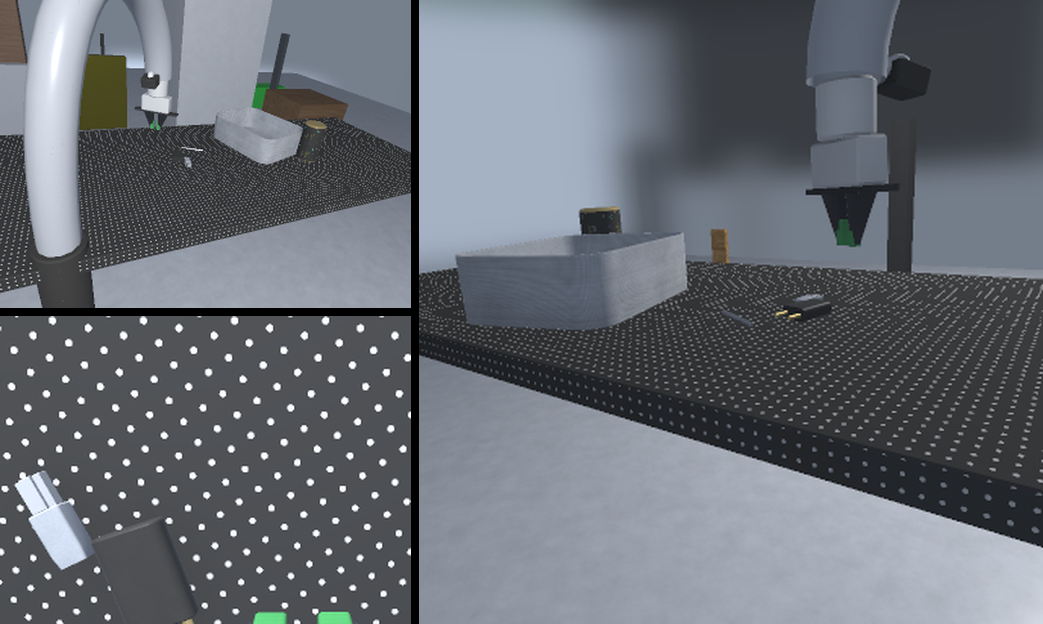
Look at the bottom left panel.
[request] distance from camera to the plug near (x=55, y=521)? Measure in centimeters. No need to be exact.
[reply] 22 centimeters
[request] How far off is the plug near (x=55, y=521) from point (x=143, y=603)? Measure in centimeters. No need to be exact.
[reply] 5 centimeters
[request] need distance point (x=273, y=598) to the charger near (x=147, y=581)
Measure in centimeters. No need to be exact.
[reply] 6 centimeters
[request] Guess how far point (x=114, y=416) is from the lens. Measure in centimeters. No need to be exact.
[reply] 23 centimeters
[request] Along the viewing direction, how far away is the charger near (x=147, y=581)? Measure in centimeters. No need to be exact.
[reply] 21 centimeters
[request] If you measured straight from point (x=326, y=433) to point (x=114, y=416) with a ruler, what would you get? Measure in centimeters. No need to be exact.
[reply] 9 centimeters
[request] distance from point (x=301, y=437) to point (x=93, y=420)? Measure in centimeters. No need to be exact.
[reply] 9 centimeters
